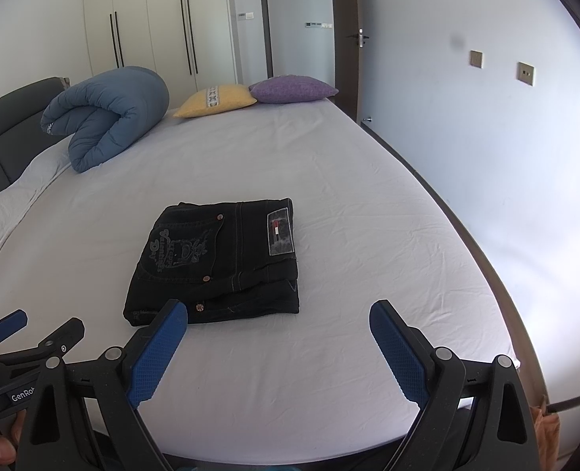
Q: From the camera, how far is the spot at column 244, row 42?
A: 1983 millimetres.
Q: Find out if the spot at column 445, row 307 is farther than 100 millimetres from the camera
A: Yes.
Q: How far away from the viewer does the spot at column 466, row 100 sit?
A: 872 millimetres.
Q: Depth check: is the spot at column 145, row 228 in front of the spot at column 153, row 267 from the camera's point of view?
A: No.
